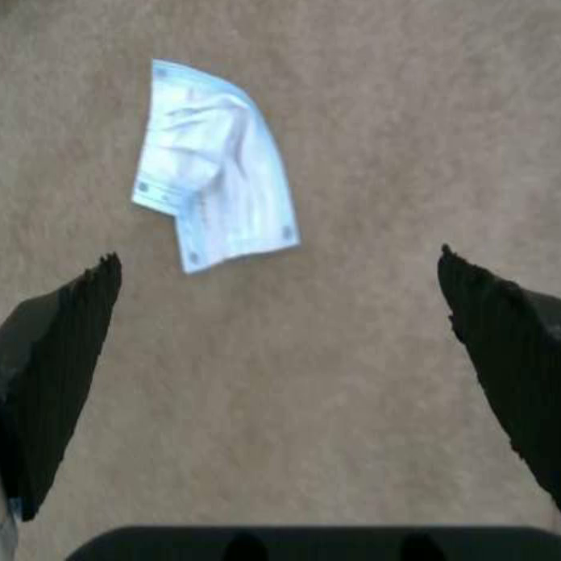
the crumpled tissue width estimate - 107 mm.
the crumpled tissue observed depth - 293 mm.
